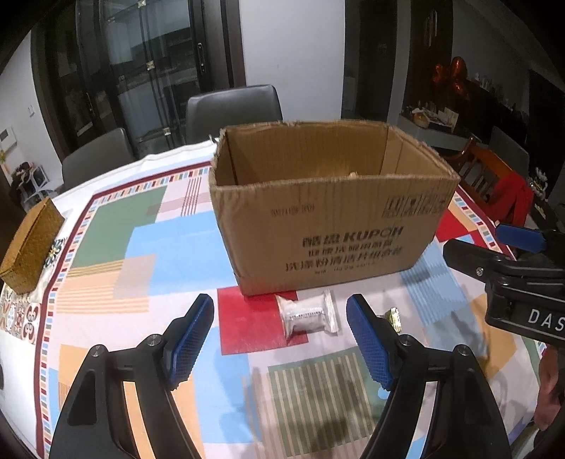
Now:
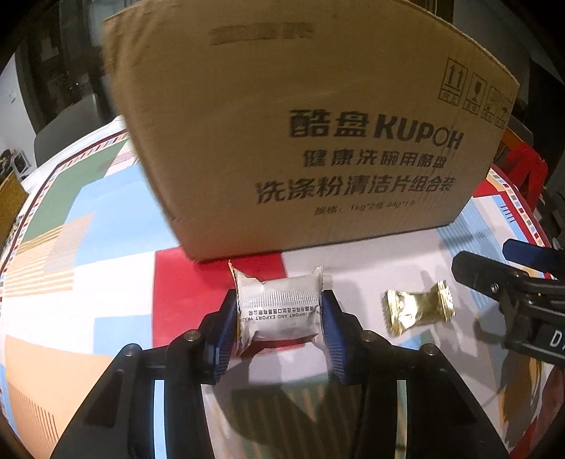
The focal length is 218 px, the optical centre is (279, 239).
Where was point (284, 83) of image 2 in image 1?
[300, 228]
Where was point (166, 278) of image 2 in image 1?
[226, 305]
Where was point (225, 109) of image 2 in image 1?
[274, 238]
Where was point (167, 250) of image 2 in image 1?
[225, 288]
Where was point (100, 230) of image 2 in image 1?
[166, 269]
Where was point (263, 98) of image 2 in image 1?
[291, 234]
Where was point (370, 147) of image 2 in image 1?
[341, 245]
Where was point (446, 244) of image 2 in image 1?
[404, 282]
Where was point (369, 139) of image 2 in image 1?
[341, 243]
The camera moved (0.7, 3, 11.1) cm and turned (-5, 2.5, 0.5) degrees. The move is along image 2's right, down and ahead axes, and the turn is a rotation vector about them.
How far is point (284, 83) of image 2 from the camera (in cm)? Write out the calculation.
Match in image 1: (300, 228)
Lens distortion: too large to triangulate
Estimated depth ≈ 6.1 cm
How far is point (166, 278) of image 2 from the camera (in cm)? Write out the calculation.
Match in image 1: (226, 305)
Lens distortion: too large to triangulate
Estimated depth ≈ 13.9 cm
